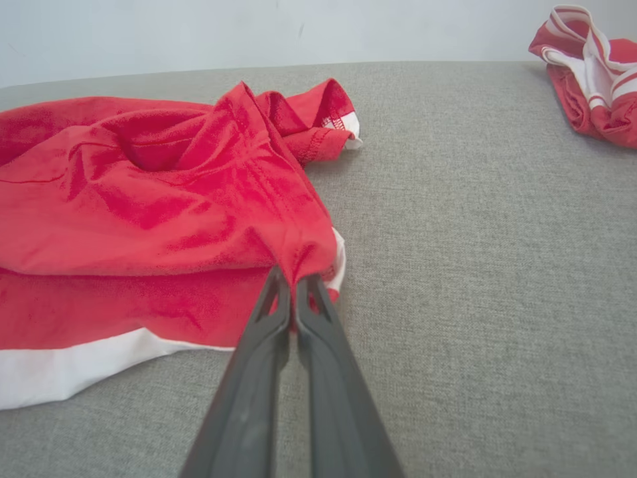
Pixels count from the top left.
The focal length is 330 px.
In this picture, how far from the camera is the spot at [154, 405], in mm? 127 mm
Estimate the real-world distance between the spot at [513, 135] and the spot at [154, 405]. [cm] 27.2 cm
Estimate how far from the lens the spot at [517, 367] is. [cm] 12.7 cm
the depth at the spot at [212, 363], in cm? 13.5 cm
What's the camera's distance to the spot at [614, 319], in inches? 5.5 in
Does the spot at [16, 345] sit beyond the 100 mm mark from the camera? yep
